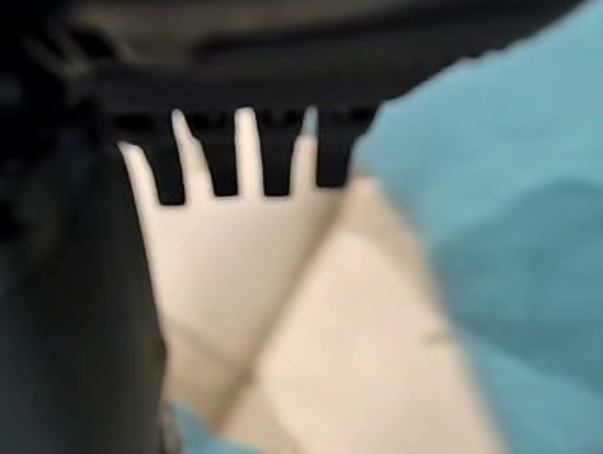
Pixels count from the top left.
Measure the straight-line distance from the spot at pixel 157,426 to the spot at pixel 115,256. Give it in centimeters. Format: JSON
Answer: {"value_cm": 4}
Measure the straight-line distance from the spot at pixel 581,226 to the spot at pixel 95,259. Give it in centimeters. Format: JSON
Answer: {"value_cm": 21}
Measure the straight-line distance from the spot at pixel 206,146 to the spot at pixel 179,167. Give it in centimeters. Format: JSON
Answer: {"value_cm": 1}
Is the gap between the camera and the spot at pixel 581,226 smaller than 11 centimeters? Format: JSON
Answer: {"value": false}
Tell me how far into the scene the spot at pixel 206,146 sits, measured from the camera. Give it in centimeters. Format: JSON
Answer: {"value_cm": 11}
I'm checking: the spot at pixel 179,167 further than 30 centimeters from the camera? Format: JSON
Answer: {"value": false}
